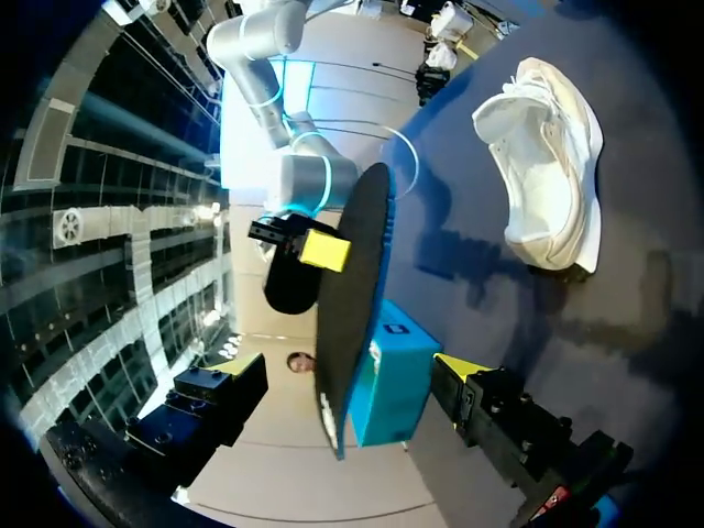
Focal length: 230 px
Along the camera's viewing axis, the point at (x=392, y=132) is 1.95 metres out.
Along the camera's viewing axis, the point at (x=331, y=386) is 0.14 metres out.
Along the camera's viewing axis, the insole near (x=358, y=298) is 0.13 metres out.
